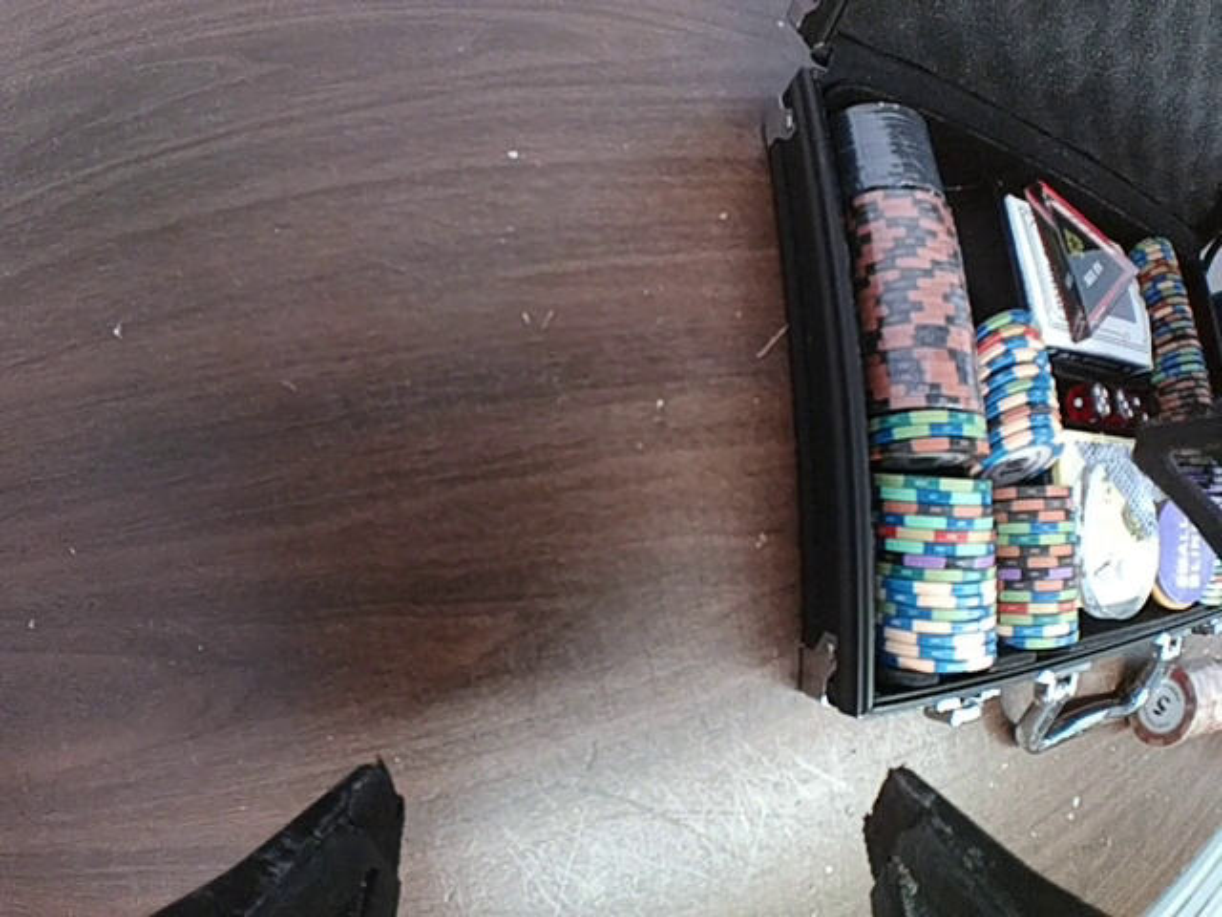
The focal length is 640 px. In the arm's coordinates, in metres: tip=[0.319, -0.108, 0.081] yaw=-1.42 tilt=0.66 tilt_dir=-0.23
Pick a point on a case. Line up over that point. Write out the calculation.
Case: at (990, 151)
Going straight down, the gripper lands at: (556, 723)
Error right in the picture ≈ 0.151 m
Error up in the picture ≈ 0.195 m
Picture right, in the arm's axes = (cos(yaw), sin(yaw)) = (cos(-1.42), sin(-1.42)) = (0.150, -0.989)
Picture up, in the arm's axes = (-sin(yaw), cos(yaw)) = (0.989, 0.150)
Move = error right · picture right + error up · picture up = 0.151 · (0.150, -0.989) + 0.195 · (0.989, 0.150) = (0.216, -0.120) m
New position = tip + move = (0.319, -0.108) + (0.216, -0.120) = (0.535, -0.228) m
Distance to move = √(0.216² + (-0.120)²) = 0.247 m
Lined up to begin with (within 0.02 m)? 0.247 ≥ 0.02, so no
